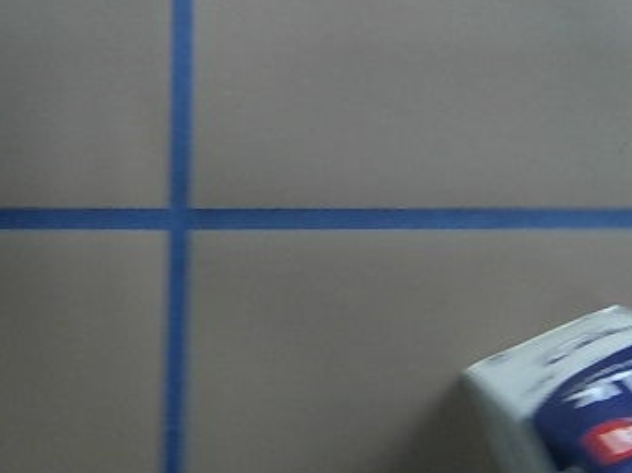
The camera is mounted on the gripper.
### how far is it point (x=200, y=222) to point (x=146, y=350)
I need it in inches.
2.4 inches

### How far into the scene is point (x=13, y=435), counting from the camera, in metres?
0.392 metres

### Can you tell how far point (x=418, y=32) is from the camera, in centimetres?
39.0 centimetres

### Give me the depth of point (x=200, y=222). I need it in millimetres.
391 millimetres

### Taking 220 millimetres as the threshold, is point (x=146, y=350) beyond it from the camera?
Yes

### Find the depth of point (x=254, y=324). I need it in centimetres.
39.2 centimetres

